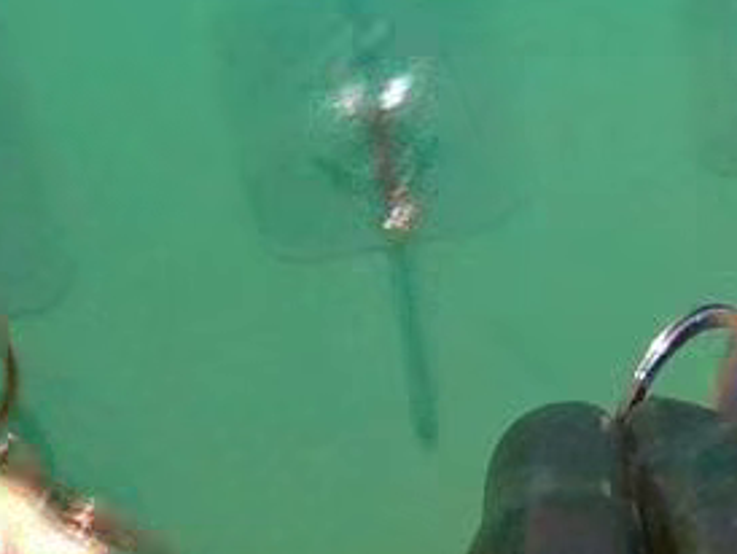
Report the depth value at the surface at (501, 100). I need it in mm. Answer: 218 millimeters
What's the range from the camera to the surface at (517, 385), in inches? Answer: 9.3 inches
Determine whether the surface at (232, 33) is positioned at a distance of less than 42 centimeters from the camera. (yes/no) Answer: Yes
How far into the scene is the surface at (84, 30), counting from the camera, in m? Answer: 0.210 meters
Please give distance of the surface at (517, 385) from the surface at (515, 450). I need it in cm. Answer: 14.4 centimeters
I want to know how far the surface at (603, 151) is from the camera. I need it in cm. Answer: 22.2 centimeters
